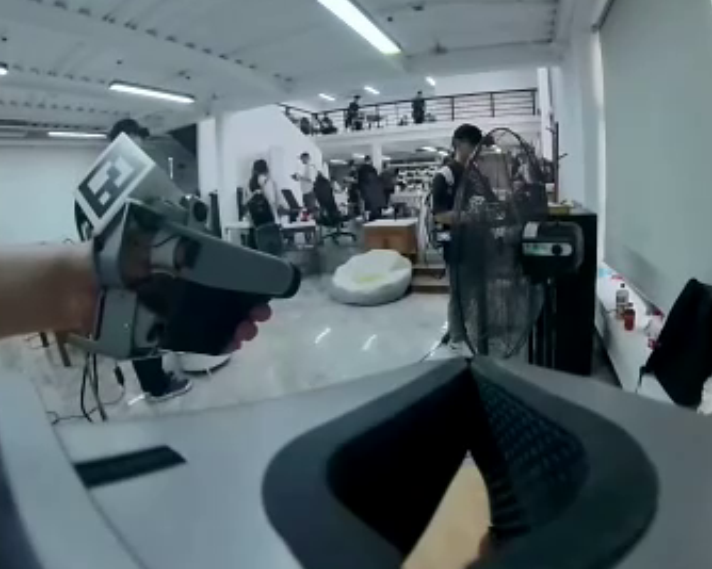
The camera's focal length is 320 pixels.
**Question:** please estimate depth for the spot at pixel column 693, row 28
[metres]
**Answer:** 0.523 metres

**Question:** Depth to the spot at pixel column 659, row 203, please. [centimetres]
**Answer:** 120.4 centimetres

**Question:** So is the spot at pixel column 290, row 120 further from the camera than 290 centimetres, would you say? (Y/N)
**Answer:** Y

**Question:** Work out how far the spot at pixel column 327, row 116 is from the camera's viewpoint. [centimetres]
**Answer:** 538.9 centimetres

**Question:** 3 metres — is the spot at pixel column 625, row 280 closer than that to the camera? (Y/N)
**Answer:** Y

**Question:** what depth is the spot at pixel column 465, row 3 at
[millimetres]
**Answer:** 2131 millimetres

